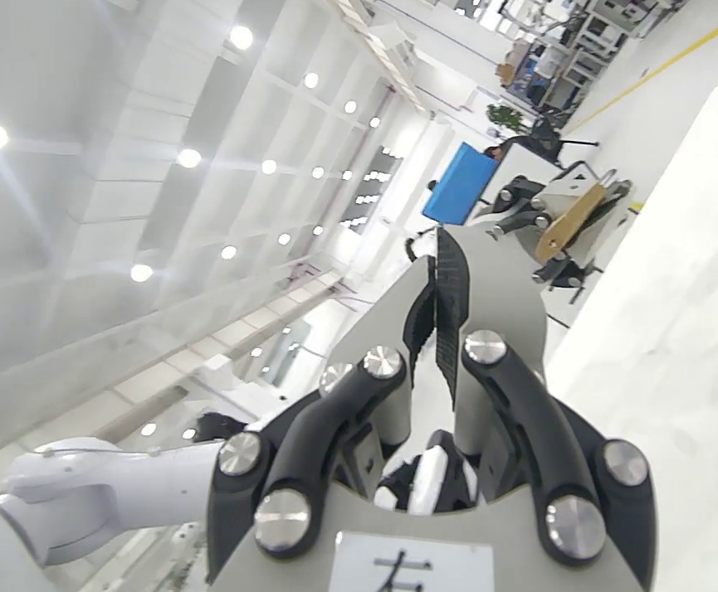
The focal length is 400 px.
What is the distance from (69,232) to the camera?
3438 mm

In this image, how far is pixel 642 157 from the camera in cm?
269.3

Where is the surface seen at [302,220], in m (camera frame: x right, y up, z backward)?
(-0.801, 1.177, -6.043)

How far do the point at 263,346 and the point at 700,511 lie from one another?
671.2 cm

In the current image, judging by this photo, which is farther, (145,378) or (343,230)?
(343,230)

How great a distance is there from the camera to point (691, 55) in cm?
259.1

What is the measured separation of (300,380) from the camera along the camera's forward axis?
677.6 cm

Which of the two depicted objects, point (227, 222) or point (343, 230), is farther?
point (343, 230)

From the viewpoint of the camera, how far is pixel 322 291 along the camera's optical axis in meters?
6.484

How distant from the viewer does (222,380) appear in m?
5.572

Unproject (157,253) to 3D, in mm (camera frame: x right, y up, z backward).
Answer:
(-2128, 476, -4449)

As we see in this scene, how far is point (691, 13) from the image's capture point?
3011mm

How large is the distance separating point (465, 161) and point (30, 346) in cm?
406.3

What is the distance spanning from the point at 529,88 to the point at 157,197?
16.356 ft

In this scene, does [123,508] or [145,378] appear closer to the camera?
[123,508]

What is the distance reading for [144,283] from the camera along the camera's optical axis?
4.486m

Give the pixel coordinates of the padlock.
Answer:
[573, 218]

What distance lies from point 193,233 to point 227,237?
0.560m
